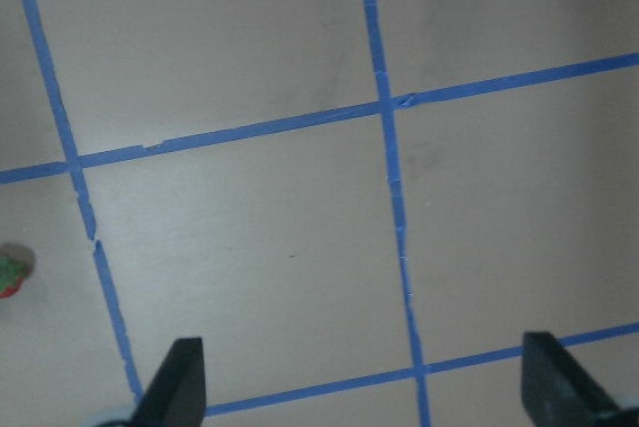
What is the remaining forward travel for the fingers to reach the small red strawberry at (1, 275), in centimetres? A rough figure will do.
22cm.

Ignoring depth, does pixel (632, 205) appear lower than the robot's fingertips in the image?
No.

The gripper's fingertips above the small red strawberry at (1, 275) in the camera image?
No.

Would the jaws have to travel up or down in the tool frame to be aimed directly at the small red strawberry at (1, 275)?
Down.

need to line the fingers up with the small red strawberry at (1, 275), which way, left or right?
Left.

